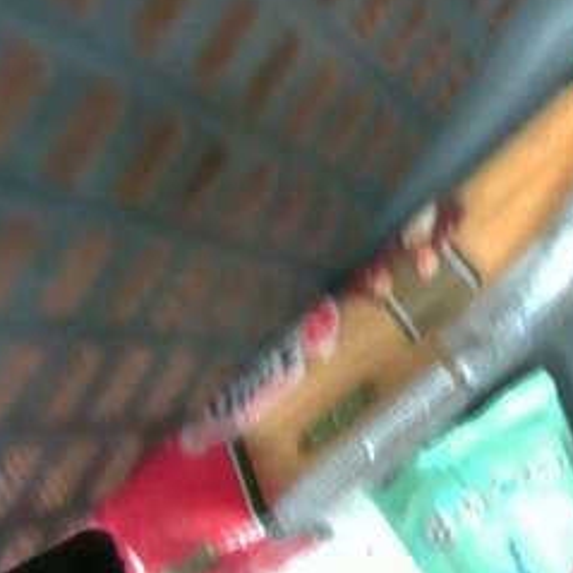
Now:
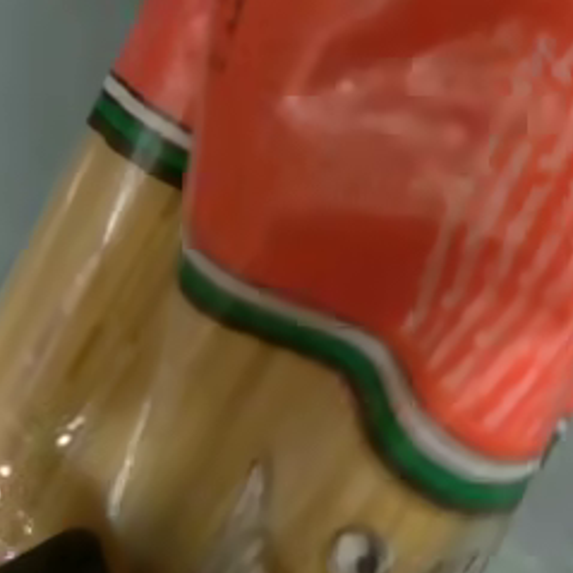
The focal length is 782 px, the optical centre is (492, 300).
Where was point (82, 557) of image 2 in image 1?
on the gripper
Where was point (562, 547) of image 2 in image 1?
out of view
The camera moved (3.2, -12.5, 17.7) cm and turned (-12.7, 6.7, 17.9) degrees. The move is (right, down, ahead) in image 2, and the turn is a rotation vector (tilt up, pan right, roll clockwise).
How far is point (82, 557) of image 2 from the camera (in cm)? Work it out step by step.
In image 1: it moves with the camera, so can't triangulate
Depth ≈ 8.6 cm
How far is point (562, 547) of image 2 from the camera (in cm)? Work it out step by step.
In image 1: out of view, so can't triangulate
Depth ≈ 12.6 cm
